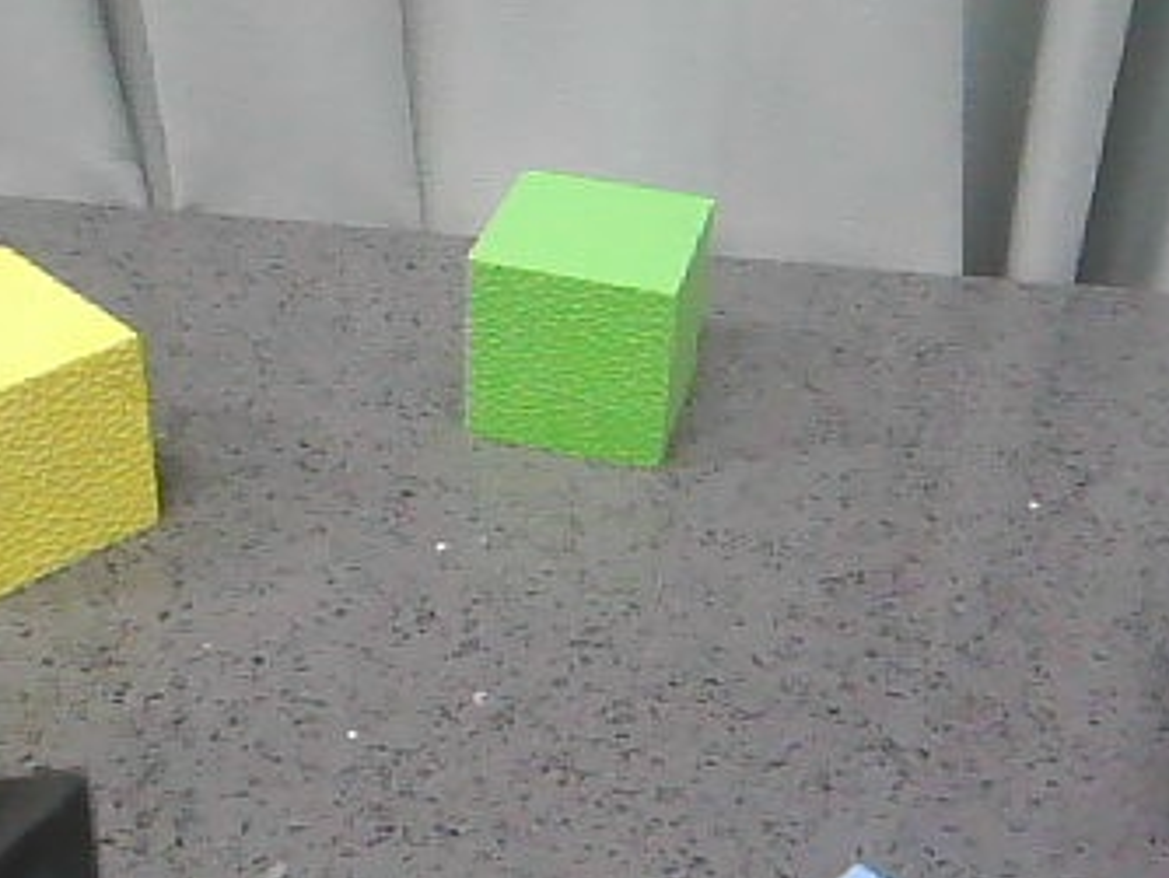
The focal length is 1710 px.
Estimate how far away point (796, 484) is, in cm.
50.6
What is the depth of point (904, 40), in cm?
57.3
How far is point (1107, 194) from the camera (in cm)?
64.3
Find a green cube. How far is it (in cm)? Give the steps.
Location: (589, 274)
Edge pixels: (560, 449), (604, 183)
Size in pixels = sqrt((604 - 560)^2 + (449 - 183)^2) = 270 px
Physical size ≈ 8.1 cm
Depth = focal length * physical size / size in pixels = 1710 * 8.1 / 270 = 51.3 cm
